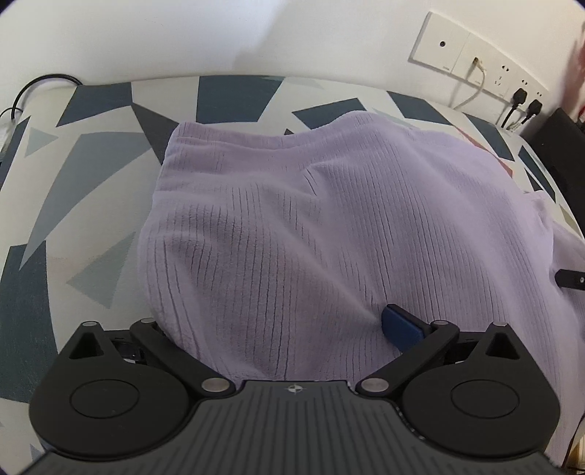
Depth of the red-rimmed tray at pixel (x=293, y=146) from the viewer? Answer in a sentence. I don't see any red-rimmed tray in this image.
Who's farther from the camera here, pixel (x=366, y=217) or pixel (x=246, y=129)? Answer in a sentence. Between pixel (x=366, y=217) and pixel (x=246, y=129), the greater distance from the camera belongs to pixel (x=246, y=129).
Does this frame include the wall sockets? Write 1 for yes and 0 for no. 1
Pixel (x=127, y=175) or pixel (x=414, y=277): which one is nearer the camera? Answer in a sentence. Of pixel (x=127, y=175) and pixel (x=414, y=277), the one in front from the camera's view is pixel (x=414, y=277).
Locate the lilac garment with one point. (x=329, y=234)
